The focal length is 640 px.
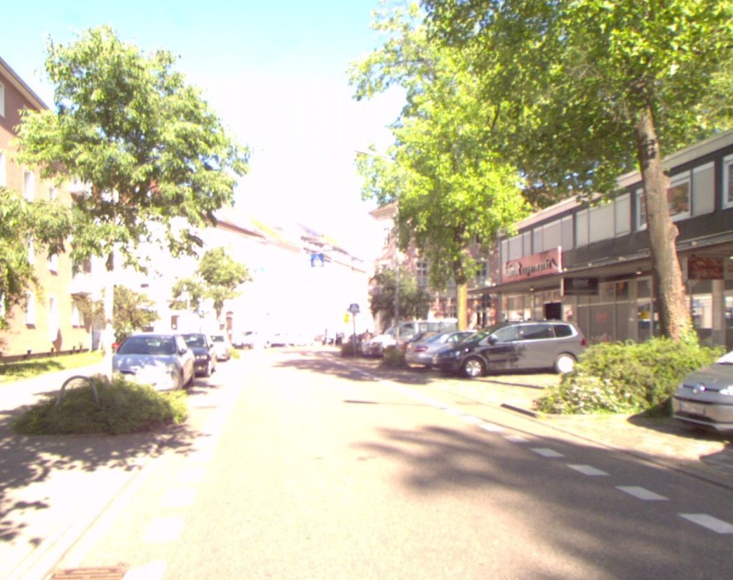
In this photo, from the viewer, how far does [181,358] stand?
14817 millimetres

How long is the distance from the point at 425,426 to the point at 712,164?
52.4 feet

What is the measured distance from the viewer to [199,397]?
1495 centimetres

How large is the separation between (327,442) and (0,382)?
12154 millimetres

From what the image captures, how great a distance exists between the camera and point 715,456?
28.7 ft

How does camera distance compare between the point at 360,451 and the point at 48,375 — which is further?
the point at 48,375

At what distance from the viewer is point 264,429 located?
10372 mm

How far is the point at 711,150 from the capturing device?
72.4ft

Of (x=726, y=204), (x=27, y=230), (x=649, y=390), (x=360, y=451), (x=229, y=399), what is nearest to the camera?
(x=360, y=451)

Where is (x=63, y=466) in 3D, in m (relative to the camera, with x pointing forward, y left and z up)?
(7.32, 3.79, -2.18)

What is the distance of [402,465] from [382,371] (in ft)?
55.1

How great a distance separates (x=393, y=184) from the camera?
24597mm

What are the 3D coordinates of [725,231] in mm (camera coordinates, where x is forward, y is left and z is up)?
(21320, -10644, 1663)

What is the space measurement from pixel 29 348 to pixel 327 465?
2408 centimetres

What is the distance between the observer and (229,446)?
8.88 metres

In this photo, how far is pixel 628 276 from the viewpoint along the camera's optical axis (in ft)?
87.1

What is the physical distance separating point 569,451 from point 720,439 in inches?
71.3

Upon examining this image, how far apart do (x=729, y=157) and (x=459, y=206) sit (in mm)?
7994

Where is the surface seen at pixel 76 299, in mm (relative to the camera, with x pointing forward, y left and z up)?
(34055, 16511, -525)

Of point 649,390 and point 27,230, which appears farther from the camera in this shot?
point 649,390

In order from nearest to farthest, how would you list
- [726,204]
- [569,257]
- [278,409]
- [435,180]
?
[278,409], [726,204], [435,180], [569,257]

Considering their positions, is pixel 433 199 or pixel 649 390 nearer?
pixel 649 390

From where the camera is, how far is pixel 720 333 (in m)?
21.4
